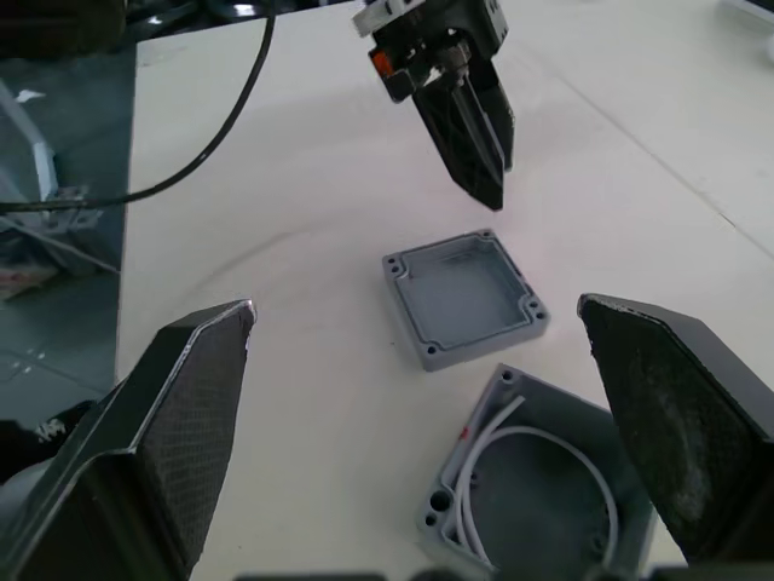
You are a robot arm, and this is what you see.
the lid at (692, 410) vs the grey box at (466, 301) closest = lid
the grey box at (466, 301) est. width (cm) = 7.4
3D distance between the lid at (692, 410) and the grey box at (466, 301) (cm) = 20.4
